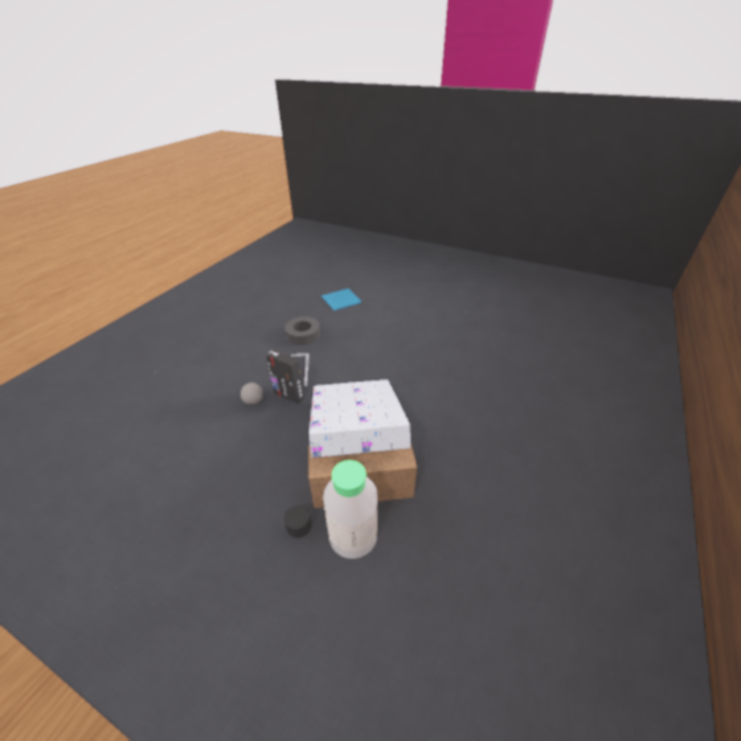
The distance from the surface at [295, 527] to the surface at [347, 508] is 86 mm.
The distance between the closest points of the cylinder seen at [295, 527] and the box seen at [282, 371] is 173 mm.
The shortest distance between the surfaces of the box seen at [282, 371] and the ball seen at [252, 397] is 16 mm.
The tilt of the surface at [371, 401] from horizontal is 25 deg.
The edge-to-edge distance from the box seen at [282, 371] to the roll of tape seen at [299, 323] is 106 mm.
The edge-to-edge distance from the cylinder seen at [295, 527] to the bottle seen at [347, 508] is 21 mm.
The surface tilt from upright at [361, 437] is 25 deg.
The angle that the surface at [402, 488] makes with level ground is 90 deg.
